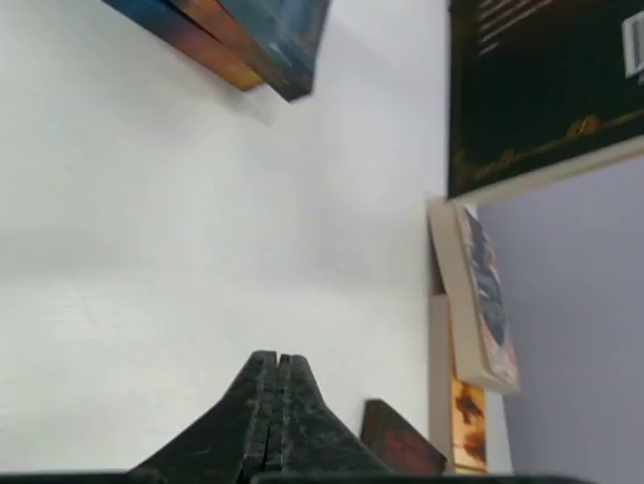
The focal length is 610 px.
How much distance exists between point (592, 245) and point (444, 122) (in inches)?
9.46

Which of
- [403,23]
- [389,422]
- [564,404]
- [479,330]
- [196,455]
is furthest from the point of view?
[564,404]

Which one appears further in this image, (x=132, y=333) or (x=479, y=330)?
(x=479, y=330)

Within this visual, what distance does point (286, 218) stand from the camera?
1.423 feet

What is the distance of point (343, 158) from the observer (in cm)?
52.0

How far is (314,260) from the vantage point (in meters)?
0.453

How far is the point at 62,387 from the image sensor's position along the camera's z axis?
0.858 feet

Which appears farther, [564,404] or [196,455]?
[564,404]

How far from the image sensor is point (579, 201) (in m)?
0.777

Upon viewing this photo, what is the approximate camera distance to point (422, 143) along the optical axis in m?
0.679

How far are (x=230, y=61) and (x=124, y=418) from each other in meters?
0.222

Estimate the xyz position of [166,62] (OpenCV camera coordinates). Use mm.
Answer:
(-91, -104, 360)

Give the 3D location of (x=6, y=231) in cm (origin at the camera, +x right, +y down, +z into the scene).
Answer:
(-13.5, -0.5, 25.5)

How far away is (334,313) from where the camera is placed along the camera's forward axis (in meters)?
0.462

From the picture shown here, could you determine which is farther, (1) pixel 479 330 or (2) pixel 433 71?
(2) pixel 433 71

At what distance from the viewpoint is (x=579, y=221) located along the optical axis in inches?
30.48

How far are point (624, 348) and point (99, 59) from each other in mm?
673

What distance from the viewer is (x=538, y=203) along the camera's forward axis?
31.70 inches

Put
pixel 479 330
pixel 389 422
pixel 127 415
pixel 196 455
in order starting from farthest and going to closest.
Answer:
1. pixel 479 330
2. pixel 389 422
3. pixel 127 415
4. pixel 196 455

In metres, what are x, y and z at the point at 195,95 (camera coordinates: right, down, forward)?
(-0.078, -0.089, 0.377)

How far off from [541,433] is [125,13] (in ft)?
2.276

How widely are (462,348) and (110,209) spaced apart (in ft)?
1.284
